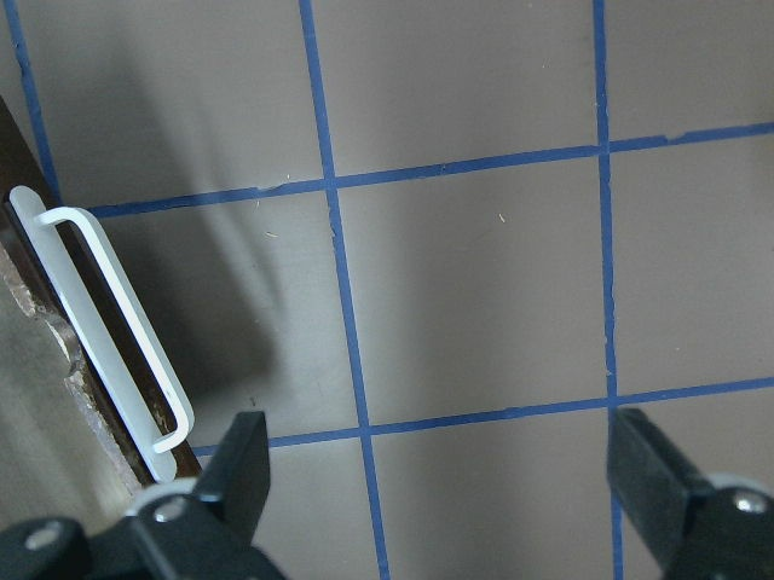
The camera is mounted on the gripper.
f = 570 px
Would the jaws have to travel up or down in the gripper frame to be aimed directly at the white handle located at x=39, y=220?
up
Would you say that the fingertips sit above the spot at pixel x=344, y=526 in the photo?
Yes.
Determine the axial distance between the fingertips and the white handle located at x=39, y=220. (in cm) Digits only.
18.5
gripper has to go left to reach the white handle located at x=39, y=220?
Yes.
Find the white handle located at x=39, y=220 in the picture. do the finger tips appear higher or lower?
Lower.
